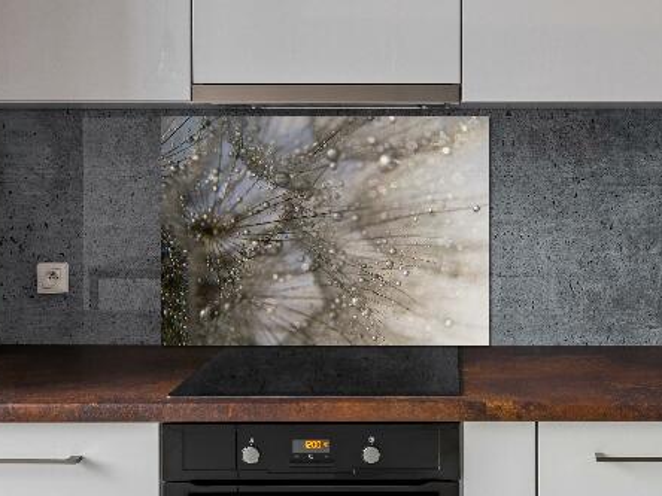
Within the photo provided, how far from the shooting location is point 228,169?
2515 millimetres

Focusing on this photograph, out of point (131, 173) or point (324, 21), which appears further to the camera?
point (131, 173)

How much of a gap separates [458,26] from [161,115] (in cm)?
78

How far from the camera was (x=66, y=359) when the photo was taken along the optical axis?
7.86 feet

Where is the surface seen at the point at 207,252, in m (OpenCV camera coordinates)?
(-0.28, 0.01, 2.54)

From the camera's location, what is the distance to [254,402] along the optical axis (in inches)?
73.2

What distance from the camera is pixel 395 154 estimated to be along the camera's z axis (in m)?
2.46

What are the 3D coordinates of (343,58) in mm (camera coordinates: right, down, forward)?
(26, -369, 2122)

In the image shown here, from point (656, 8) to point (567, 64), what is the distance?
0.68 feet

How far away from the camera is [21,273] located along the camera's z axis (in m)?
2.61

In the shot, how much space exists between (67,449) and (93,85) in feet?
2.33

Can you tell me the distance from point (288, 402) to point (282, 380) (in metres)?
0.22

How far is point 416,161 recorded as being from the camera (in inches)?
96.4

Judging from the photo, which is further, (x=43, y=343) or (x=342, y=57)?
(x=43, y=343)

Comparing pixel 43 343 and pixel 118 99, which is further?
pixel 43 343

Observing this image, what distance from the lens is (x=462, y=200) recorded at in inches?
96.3

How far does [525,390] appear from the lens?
1902 millimetres

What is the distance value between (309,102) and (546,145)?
62cm

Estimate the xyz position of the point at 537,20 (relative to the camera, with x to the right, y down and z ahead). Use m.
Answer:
(0.40, -0.44, 2.07)

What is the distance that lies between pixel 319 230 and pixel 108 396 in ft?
2.40

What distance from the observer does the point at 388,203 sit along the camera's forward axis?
2.47 metres
